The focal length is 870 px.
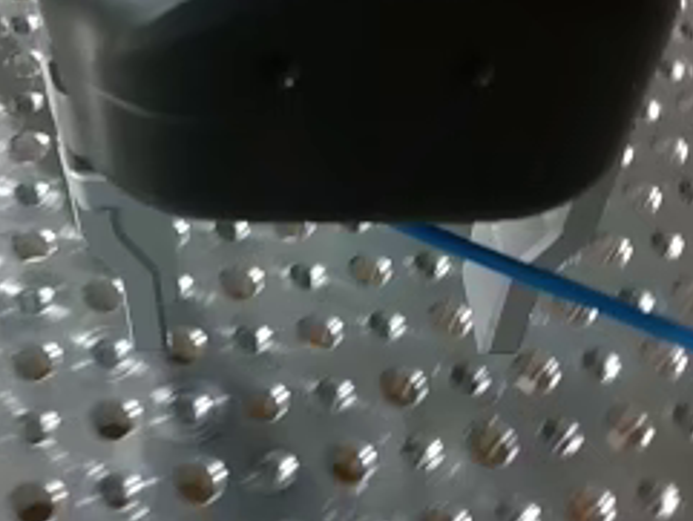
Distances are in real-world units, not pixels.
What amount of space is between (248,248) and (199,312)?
20 mm

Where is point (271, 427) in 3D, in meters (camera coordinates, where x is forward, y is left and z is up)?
(0.164, 0.014, -0.032)

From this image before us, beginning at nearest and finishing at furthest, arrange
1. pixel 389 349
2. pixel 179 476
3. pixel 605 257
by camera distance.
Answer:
pixel 179 476 → pixel 389 349 → pixel 605 257

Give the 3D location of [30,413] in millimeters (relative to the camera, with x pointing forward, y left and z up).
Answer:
(157, 58, -28)

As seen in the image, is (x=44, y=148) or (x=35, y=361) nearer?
(x=35, y=361)

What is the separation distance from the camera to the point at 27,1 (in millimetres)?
224

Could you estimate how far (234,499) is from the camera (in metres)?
0.15

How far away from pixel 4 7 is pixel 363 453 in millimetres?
148

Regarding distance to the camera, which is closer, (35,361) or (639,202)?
(35,361)

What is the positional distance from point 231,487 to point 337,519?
20mm

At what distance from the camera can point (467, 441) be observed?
0.558ft

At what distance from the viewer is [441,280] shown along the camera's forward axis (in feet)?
0.63

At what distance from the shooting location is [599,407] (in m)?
0.18

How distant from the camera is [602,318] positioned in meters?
0.19

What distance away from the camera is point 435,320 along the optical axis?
18.6cm

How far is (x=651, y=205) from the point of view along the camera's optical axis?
0.22 m

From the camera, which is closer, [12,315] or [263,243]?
[12,315]

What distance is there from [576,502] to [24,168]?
135 mm

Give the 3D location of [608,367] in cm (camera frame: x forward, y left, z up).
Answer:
(18.6, -5.4, -2.2)

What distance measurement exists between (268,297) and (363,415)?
3.2 cm

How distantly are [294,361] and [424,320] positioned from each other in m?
0.03

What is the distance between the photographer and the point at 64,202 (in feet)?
0.62

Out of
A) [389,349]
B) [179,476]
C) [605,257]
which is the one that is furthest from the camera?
[605,257]
